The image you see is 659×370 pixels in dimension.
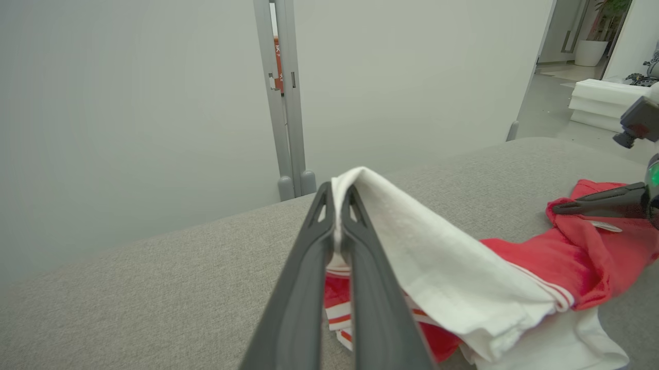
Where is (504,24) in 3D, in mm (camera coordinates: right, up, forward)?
(556, 485, 781)

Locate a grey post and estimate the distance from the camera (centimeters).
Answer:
(290, 102), 60.1 centimeters

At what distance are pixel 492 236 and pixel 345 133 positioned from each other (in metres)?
0.488

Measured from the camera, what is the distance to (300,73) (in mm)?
581

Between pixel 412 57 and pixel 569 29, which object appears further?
pixel 569 29

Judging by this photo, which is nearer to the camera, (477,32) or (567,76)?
(477,32)

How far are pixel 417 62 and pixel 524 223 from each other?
0.556m

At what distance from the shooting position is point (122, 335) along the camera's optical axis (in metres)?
0.199

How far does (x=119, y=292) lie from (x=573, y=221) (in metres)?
0.473

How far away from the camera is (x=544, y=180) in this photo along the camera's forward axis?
38.7cm

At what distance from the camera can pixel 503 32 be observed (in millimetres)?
792

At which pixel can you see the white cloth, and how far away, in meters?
(437, 256), 0.103 meters

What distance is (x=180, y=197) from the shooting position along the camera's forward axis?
0.589 metres

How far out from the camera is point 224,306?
22.0cm

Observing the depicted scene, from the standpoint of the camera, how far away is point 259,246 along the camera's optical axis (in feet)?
0.935

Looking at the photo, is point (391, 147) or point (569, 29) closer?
point (391, 147)

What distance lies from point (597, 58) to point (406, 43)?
4834 mm

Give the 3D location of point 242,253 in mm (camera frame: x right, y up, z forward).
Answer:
(-98, -87, 276)

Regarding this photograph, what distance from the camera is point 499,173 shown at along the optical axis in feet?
1.345
